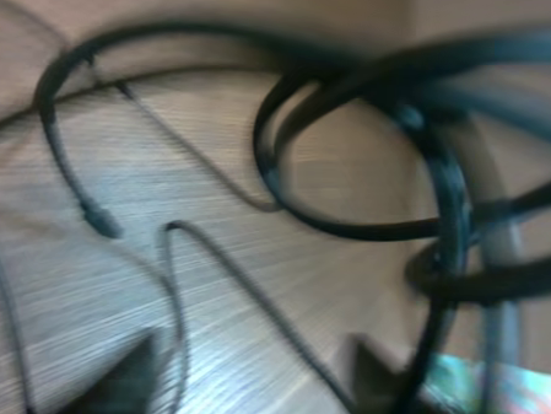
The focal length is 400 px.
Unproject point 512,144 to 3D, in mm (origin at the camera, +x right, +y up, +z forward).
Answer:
(394, 104, 676)

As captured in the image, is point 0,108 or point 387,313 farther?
point 387,313

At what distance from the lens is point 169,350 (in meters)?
0.265

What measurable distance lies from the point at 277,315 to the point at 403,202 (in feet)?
1.400

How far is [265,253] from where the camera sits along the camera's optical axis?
0.359 m

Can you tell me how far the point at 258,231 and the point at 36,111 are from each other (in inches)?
7.93

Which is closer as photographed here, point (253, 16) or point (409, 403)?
point (409, 403)

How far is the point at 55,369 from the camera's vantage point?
19.9cm

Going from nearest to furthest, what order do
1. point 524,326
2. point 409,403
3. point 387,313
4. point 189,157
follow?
point 409,403, point 189,157, point 387,313, point 524,326

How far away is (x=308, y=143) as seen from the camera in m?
0.422

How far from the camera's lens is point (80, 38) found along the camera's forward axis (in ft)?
0.680

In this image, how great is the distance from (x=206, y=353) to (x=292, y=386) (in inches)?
5.88

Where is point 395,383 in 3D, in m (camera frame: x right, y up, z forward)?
(0.021, -0.030, 0.069)

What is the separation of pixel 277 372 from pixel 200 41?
299 mm

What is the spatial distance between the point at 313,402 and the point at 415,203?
469 millimetres

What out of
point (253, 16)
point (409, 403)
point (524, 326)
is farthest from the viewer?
point (524, 326)

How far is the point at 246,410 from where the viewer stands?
33.9 cm

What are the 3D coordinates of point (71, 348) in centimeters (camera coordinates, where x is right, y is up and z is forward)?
(-10.9, -7.5, 20.6)

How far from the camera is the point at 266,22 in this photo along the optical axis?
0.354 metres

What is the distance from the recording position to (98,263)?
219 mm

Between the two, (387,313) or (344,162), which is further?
(387,313)

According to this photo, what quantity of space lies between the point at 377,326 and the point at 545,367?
330 mm

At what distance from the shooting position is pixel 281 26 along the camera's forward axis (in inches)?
14.72
